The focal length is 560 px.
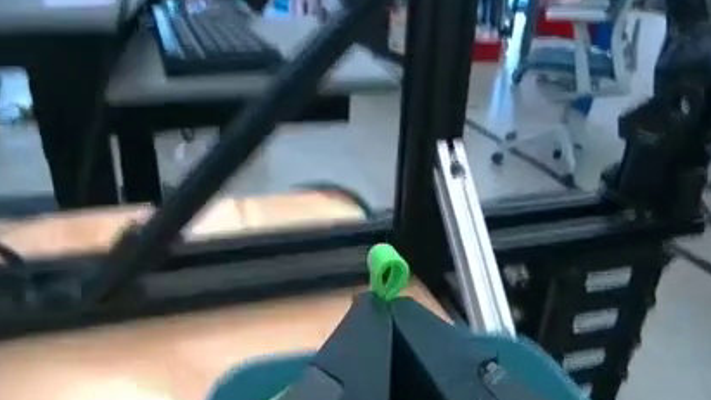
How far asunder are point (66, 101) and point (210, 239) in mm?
323

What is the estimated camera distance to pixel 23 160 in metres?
2.74

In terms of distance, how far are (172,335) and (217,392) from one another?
129 mm

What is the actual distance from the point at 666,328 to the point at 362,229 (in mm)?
1645

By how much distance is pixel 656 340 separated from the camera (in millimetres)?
1674

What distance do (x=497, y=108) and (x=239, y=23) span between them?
297.4 centimetres

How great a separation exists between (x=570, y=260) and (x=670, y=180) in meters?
0.12

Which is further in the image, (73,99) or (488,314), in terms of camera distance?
(73,99)

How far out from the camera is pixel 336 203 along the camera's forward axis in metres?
0.54

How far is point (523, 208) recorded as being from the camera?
0.49 meters

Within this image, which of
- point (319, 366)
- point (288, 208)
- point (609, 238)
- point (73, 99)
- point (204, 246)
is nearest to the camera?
point (319, 366)

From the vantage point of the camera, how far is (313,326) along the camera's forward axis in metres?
0.36

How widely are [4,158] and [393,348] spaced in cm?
321.1

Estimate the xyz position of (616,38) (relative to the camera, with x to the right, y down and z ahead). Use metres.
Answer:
(1.249, -0.768, 2.762)

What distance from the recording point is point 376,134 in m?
3.11

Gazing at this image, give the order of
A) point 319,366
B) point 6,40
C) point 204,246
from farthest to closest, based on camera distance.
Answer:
point 6,40 → point 204,246 → point 319,366

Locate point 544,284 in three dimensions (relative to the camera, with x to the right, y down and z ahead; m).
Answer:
(0.152, 0.069, 0.456)

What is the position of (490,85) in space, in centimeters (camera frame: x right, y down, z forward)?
(93.5, -79.1, 398.5)

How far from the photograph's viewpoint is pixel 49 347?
1.081 feet

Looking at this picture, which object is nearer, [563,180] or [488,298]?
[488,298]

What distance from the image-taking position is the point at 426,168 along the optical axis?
1.255 ft

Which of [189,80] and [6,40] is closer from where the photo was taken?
[6,40]

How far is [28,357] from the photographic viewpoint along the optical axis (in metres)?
0.32
